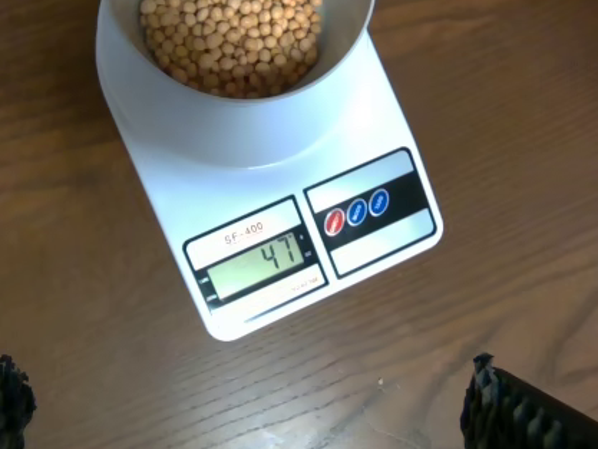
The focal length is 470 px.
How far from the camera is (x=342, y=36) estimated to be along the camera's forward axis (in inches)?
8.86

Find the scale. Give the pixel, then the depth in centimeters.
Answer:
[263,184], 25.5 centimeters

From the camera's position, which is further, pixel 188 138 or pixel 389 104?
pixel 389 104

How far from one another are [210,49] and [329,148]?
8.5 cm

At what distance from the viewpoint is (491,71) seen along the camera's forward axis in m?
0.317

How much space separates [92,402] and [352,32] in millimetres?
236

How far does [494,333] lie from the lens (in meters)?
0.307

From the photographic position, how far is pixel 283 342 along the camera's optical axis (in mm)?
276

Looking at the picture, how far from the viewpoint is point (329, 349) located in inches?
11.10

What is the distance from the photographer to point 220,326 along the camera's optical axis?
25.3cm

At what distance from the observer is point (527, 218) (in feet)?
1.040

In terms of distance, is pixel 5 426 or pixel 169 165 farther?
pixel 169 165

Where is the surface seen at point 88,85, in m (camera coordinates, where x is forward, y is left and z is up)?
(0.258, 0.122, 0.080)

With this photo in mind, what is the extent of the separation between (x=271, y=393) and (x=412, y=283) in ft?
0.357

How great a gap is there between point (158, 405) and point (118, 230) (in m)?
0.103

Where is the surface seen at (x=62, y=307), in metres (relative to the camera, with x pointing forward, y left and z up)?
(0.248, 0.133, -0.047)

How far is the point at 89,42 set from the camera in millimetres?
259

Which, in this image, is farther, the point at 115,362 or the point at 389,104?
the point at 389,104
